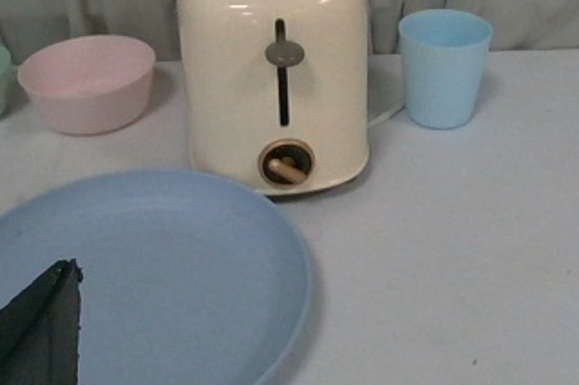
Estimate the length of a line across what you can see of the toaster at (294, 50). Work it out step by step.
True size ≈ 12.7 cm
Opposite edges: (180, 55), (367, 48)
Apparent size = √((367 − 180)² + (55 − 48)²) = 187 px
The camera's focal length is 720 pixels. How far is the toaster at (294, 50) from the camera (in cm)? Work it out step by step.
Distance from the camera = focal length × true size / apparent size = 720 × 12.7 / 187 = 48.9 cm
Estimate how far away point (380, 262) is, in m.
0.478
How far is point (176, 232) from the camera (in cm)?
50.4
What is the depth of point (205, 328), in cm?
42.6
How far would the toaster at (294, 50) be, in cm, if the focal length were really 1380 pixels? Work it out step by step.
Distance from the camera = focal length × true size / apparent size = 1380 × 12.7 / 187 = 93.7 cm
